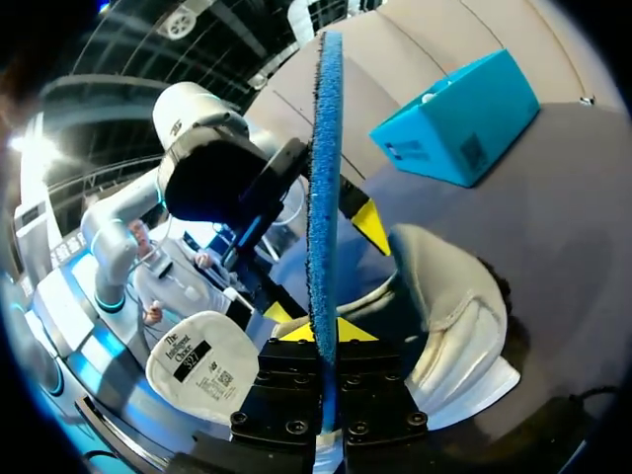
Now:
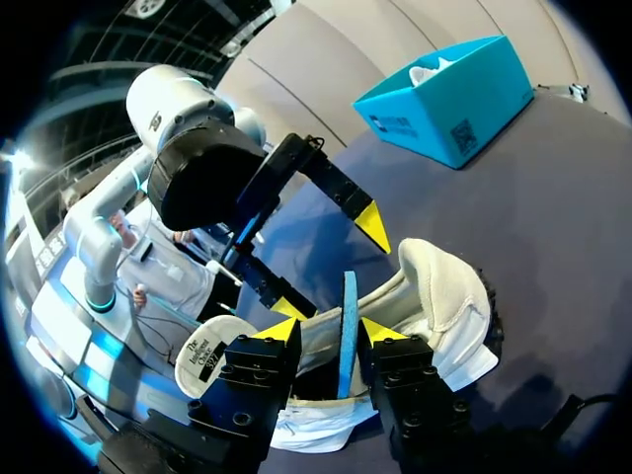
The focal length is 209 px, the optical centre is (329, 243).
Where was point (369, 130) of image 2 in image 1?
[387, 161]
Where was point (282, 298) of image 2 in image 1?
[276, 303]
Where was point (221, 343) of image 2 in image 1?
[204, 342]
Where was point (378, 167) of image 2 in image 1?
[394, 194]
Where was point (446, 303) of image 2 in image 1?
[444, 294]
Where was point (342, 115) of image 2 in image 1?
[362, 149]
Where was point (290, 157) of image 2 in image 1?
[291, 159]
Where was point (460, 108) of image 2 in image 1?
[468, 124]
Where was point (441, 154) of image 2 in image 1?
[453, 174]
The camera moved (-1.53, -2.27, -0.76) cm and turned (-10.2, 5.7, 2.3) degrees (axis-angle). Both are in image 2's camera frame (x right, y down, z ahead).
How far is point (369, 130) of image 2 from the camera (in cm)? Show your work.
Same point in image 1: (387, 161)
Lens distortion: too large to triangulate
Estimated depth ≈ 70.5 cm
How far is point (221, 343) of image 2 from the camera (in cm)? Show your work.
Same point in image 1: (204, 342)
Lens distortion: too large to triangulate
Estimated depth ≈ 12.0 cm
